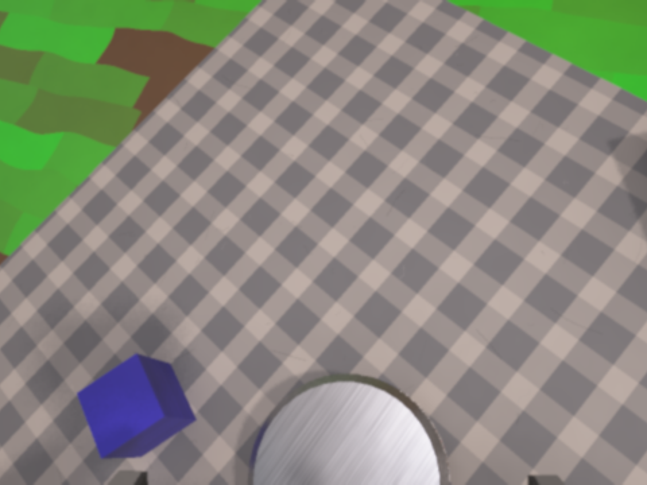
Compare the depth of the spot at <282, 27> and the block at <135, 407>; which is closer to the camera? the block at <135, 407>
Compare the depth of the can at <348, 437> and the spot at <193, 74>; which is closer to the camera? the can at <348, 437>
Please compute the straight-line distance between the spot at <255, 318> and the spot at <383, 208>. 9.2 centimeters
What's the depth of the spot at <241, 408> in this frame? 27.5 centimeters
Estimate the real-world distance between the spot at <402, 263> and the block at <135, 407>. 14.7 centimeters
